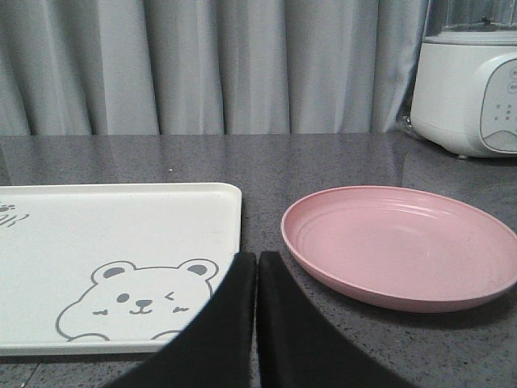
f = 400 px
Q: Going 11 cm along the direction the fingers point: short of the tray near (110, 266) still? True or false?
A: true
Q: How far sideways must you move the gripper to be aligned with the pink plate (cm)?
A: 12.8 cm right
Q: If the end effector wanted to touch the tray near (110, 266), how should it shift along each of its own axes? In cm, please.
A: 12.5 cm left / 12.2 cm down / 19.8 cm forward
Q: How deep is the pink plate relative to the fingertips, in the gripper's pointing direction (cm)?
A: 21.6 cm
